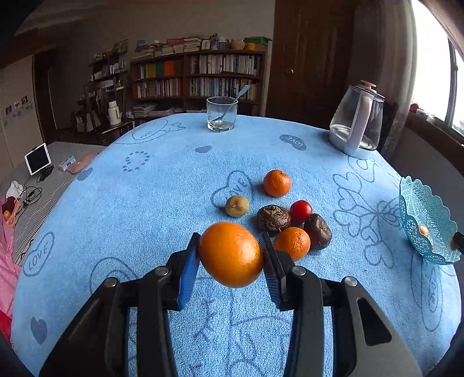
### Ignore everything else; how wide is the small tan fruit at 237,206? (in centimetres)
2.9 cm

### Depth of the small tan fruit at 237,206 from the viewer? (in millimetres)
205 mm

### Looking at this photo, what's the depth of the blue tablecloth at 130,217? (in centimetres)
19.7 cm

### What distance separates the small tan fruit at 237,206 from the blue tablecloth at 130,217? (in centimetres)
13.4 cm

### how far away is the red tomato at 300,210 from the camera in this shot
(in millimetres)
204 mm

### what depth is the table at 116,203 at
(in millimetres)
209 mm

